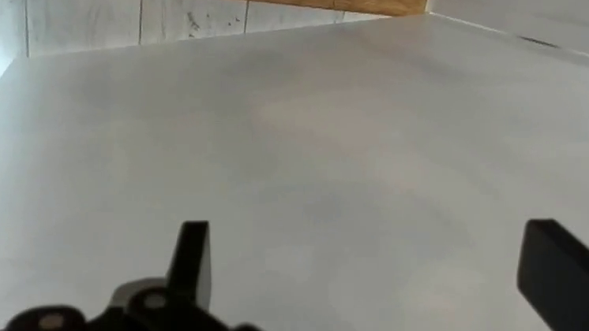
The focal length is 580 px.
Camera-to-spot at (477, 140) range? It's roughly 57.8 cm from the lens.
What's the straight distance from the spot at (496, 300) over to the spot at (477, 140)? approx 26.2 cm
What's the depth to the spot at (496, 300)? Roughly 34.4 cm from the viewpoint.
Quick one: the spot at (459, 225) or the spot at (58, 275), which is farther out from the camera? The spot at (459, 225) is further away.
